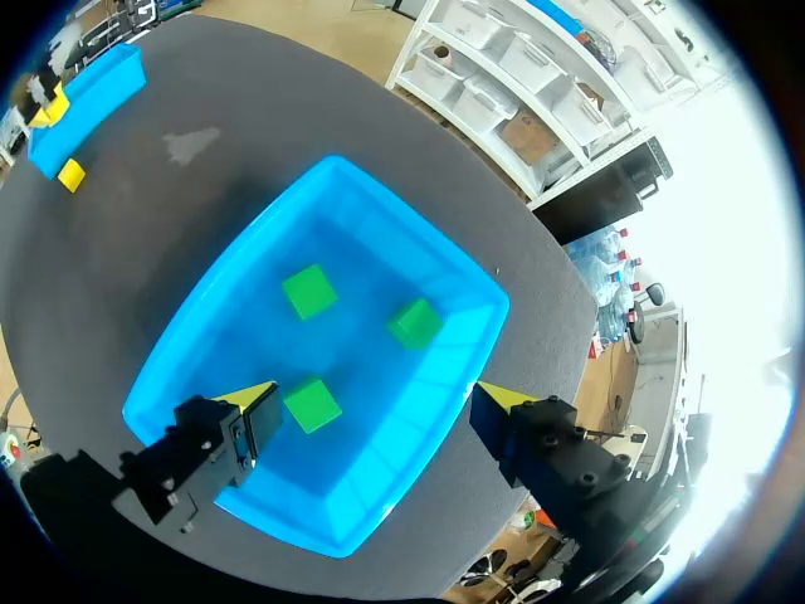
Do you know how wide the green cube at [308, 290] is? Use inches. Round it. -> Looks like 1 inch.
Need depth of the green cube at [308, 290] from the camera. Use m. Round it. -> The depth is 0.17 metres.
